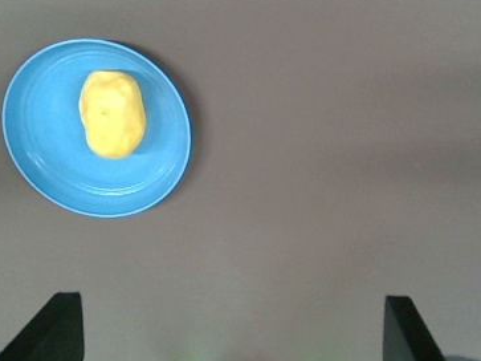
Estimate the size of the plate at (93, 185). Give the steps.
Physical span ≈ 20.0 cm
Edge pixels: (3, 128), (190, 128)
Span in pixels = 190 − 3 = 187 px
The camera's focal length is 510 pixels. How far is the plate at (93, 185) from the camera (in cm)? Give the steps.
Depth = focal length × physical span ÷ span in pixels = 510 × 20.0 ÷ 187 = 54.5 cm
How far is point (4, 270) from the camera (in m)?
0.62
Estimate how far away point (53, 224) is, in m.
0.60
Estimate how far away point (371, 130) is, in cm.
55.1
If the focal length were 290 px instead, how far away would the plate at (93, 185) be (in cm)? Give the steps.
Depth = focal length × physical span ÷ span in pixels = 290 × 20.0 ÷ 187 = 31.0 cm
